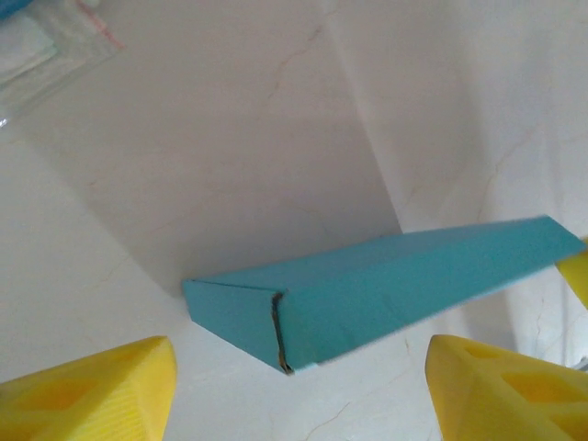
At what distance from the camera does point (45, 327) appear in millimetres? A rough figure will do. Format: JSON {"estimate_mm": 198}
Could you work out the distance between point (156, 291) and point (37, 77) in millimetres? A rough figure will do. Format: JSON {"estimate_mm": 137}
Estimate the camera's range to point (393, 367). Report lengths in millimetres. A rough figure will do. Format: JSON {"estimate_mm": 330}
